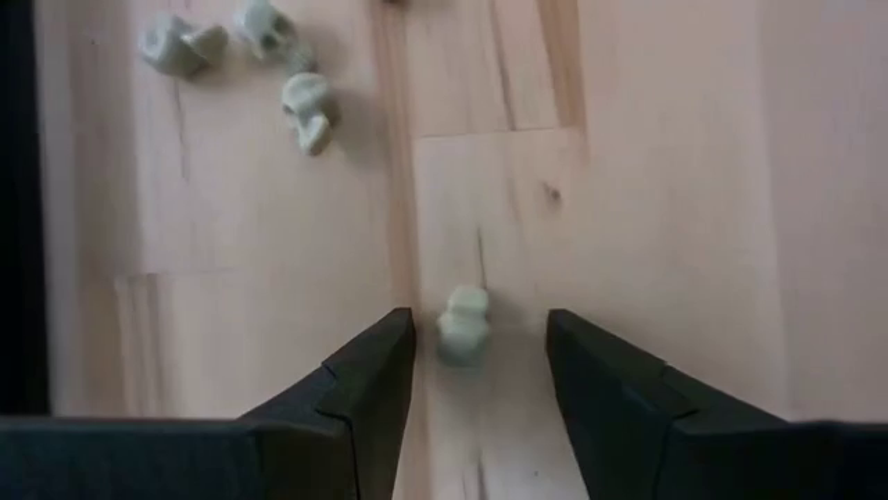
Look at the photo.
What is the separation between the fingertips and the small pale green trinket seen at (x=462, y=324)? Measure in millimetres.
about 7 millimetres
